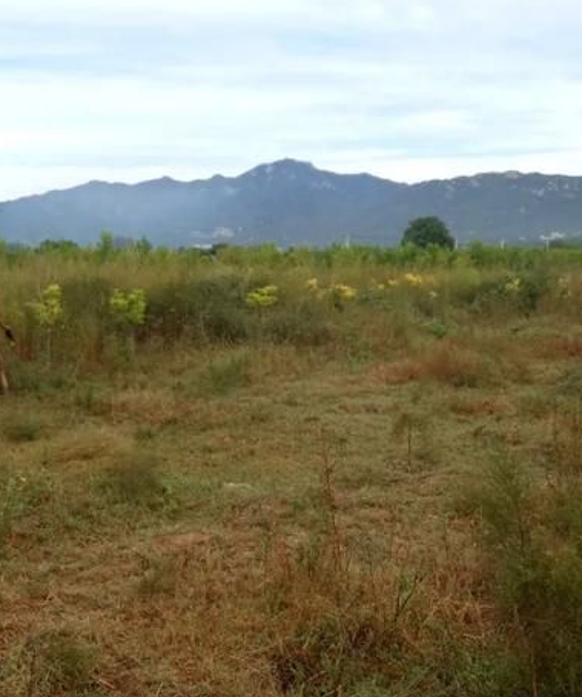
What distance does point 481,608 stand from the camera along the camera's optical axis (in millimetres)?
4132

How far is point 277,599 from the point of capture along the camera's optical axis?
429 cm

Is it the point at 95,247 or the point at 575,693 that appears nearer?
the point at 575,693

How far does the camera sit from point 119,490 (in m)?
6.00

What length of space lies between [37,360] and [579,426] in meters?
6.16

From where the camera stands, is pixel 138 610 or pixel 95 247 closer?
pixel 138 610

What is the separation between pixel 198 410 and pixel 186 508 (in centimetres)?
278

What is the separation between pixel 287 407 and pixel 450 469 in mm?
2526

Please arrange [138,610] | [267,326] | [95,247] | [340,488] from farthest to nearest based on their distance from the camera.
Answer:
[95,247]
[267,326]
[340,488]
[138,610]

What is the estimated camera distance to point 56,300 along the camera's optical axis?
35.8 ft

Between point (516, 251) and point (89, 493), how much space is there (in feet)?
66.3

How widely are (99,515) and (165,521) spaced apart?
1.33ft

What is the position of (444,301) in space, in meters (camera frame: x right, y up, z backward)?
(2.67, 0.82, -15.93)

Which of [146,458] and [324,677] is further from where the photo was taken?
[146,458]

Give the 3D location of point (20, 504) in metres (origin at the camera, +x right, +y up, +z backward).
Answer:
(-1.68, -0.96, -5.70)

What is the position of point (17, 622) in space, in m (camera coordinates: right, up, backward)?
(-1.25, -1.24, -4.23)

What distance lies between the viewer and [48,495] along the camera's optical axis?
19.4ft

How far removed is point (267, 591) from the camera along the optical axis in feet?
14.3

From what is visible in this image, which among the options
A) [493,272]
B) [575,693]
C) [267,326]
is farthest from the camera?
[493,272]

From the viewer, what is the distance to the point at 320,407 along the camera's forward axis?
347 inches

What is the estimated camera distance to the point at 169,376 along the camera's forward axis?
33.8 ft

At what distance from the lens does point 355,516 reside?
18.6 feet

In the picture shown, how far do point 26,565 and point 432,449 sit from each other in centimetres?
328
